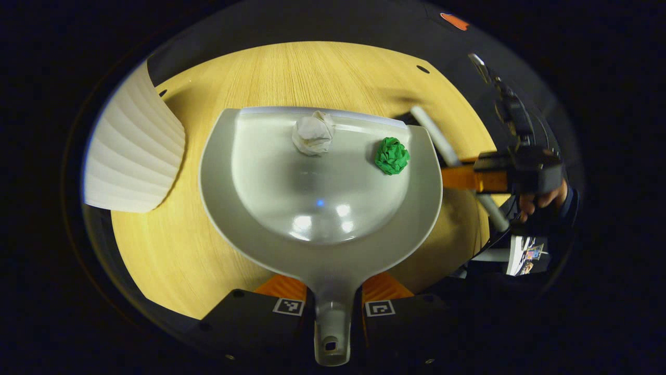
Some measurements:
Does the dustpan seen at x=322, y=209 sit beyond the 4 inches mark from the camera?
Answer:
yes
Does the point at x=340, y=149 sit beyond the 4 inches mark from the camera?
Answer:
yes
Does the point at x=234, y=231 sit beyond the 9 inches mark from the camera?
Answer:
no
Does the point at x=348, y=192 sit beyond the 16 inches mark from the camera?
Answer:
no
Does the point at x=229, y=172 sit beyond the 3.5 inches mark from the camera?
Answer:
yes
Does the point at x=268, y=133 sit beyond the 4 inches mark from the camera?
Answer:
yes
